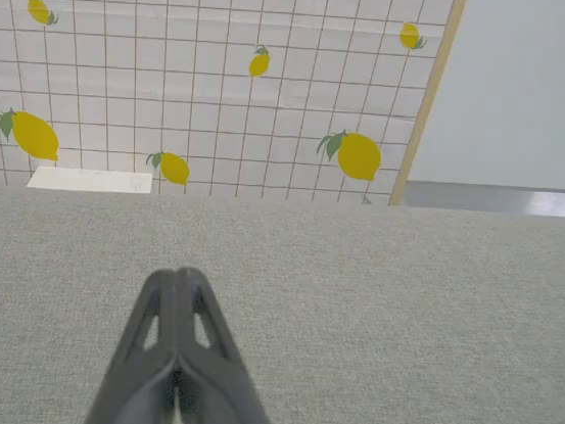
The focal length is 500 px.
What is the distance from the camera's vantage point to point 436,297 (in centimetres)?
33.5

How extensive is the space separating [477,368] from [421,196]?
102.4 cm

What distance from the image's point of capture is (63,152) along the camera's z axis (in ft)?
2.876

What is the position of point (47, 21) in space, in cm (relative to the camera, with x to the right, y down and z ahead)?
(-37.4, -31.2, 76.5)

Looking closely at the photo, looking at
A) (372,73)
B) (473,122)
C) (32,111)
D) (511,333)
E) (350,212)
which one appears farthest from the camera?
(473,122)

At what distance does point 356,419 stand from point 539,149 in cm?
118.2

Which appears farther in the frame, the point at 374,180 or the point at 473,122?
the point at 473,122

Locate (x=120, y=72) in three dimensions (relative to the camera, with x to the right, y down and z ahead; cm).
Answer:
(-27.2, -24.1, 82.8)

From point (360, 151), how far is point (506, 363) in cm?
71.8

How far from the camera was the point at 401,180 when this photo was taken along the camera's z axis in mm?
1031

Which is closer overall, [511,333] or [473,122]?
[511,333]

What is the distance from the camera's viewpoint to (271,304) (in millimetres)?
297

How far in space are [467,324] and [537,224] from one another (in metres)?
0.197

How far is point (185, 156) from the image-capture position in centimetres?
92.7

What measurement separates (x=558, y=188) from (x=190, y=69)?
935 millimetres

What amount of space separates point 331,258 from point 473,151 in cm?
97.5

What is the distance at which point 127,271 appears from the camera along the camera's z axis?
303 millimetres

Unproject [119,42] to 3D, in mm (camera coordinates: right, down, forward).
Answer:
(-265, -282, 805)

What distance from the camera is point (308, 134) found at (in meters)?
0.948

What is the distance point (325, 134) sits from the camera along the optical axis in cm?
95.5

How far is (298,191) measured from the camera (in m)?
0.983

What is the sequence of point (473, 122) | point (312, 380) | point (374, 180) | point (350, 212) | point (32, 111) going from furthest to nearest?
1. point (473, 122)
2. point (374, 180)
3. point (32, 111)
4. point (350, 212)
5. point (312, 380)

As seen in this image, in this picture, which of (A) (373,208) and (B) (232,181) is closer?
(A) (373,208)
